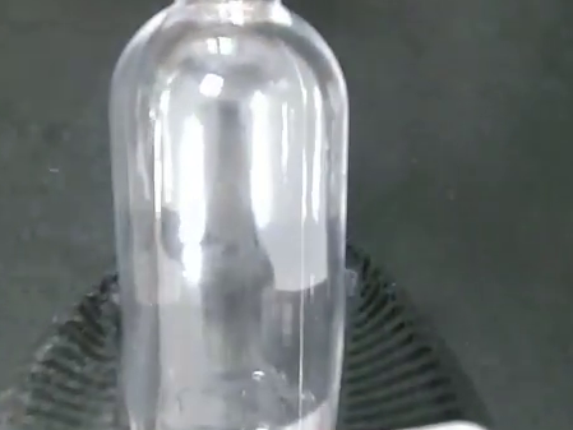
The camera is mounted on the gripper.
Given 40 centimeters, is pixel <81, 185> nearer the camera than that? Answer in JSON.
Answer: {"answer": true}
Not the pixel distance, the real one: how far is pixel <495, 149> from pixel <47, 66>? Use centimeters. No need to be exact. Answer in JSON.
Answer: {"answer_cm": 12}
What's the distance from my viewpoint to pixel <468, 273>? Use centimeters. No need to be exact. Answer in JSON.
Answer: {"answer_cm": 17}
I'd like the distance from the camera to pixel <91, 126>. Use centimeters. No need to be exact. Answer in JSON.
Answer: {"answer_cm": 14}
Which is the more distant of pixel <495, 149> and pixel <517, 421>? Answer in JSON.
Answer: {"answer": "pixel <517, 421>"}
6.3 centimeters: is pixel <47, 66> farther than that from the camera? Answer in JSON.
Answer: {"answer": true}
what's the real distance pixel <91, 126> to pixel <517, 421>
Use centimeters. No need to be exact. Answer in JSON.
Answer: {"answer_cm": 15}
